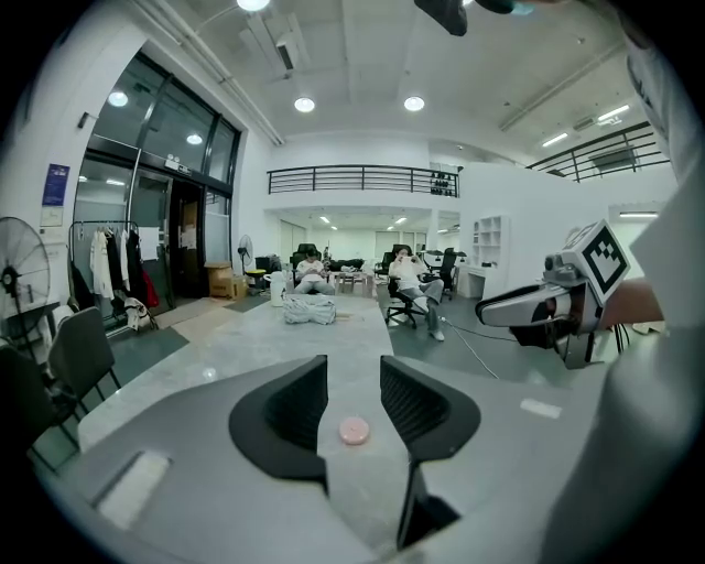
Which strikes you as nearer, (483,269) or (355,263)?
(355,263)

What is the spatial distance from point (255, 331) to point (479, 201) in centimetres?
488.9

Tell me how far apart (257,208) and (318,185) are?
74.59 inches

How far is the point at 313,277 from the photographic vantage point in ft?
8.199

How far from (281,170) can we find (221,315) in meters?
4.425

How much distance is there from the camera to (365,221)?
571.2 centimetres

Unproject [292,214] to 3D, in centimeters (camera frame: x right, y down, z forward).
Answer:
(-208.5, -211.3, 522.2)

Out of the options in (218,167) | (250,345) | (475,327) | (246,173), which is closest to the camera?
(250,345)

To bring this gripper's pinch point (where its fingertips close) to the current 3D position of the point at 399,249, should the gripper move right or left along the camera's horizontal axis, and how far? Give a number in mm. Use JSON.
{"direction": "right", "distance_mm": 656}

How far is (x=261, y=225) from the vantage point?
440.0 cm

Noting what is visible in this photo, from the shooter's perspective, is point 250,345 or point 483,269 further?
point 483,269

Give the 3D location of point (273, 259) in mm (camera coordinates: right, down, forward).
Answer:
(-2130, -459, 4128)

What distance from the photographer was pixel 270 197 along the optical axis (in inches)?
174.40

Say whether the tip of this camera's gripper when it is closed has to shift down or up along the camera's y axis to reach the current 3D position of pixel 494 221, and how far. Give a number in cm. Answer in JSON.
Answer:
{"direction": "up", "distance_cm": 121.5}

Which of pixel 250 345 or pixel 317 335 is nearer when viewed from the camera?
pixel 250 345

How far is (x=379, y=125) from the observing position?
147.85 inches

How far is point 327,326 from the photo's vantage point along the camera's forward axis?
2.093ft

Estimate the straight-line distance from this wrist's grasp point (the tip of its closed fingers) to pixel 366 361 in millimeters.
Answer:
373

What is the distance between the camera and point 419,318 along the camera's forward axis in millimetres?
2376

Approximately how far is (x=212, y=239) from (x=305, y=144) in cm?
390.3

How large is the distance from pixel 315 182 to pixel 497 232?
4818 millimetres

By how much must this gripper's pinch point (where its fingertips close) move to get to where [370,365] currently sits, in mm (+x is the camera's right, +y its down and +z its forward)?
(37, 187, 308)

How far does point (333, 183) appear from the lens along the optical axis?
4404 millimetres

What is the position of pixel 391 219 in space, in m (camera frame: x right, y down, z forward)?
(1.304, -1.995, 5.558)

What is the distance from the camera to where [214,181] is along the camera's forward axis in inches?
106.15

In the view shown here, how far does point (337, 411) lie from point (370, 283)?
1775 millimetres

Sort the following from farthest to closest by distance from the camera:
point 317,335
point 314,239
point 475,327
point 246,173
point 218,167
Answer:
point 314,239, point 246,173, point 218,167, point 475,327, point 317,335
